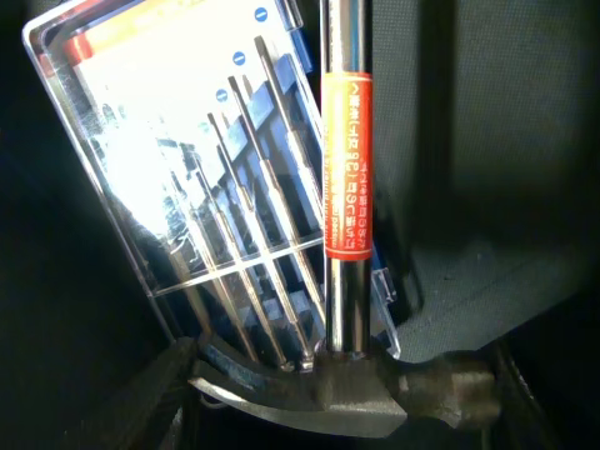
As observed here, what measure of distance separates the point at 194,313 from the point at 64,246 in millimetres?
48

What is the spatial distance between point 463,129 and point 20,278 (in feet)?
0.44

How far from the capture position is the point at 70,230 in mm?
137

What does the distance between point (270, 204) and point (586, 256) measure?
0.10 meters

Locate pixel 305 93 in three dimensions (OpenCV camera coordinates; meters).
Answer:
(0.002, -0.038, 0.116)

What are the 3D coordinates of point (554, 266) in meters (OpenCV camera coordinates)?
(0.080, 0.013, 0.128)

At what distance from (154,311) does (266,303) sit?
0.124ft

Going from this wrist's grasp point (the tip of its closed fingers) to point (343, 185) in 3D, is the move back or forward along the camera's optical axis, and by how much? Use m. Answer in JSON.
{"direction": "back", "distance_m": 0.018}

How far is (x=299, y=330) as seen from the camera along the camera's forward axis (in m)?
0.13

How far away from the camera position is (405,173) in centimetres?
12.6

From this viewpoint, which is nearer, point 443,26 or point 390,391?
point 390,391

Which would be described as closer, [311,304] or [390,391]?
[390,391]

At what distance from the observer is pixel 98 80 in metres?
0.12

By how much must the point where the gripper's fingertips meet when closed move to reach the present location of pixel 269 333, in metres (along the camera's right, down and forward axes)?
(-0.009, 0.001, 0.040)

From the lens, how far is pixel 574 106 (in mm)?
115

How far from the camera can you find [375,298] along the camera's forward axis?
13.1 cm

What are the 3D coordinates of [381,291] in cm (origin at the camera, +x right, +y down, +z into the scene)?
(2.6, 2.2, 13.1)

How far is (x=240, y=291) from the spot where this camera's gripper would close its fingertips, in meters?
0.04

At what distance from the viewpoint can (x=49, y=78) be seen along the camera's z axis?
11.8 centimetres

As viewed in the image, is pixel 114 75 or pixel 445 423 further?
pixel 114 75

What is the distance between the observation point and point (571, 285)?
129mm

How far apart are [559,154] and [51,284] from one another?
0.16 m

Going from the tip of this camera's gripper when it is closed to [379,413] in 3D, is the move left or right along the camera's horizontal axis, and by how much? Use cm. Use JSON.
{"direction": "right", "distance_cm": 1.7}

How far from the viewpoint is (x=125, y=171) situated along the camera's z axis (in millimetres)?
126

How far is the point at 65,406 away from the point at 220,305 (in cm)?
5.1
